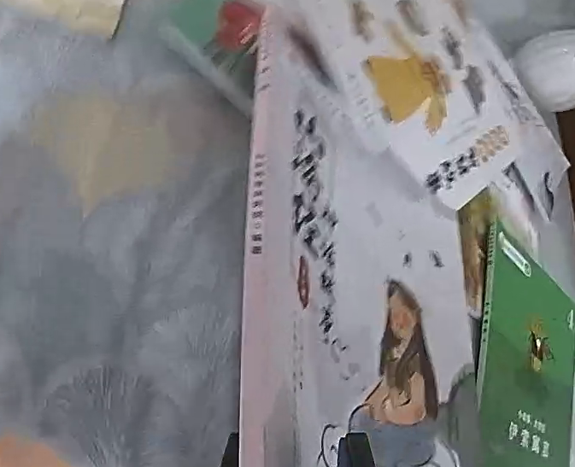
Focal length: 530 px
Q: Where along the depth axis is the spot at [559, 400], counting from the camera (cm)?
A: about 37 cm
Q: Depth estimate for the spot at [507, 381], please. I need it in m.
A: about 0.32 m
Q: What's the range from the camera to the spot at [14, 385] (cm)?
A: about 15 cm
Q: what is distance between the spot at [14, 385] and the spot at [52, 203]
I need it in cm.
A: about 7 cm
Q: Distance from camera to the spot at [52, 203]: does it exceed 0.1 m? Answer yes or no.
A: yes
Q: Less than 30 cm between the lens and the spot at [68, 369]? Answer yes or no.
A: yes
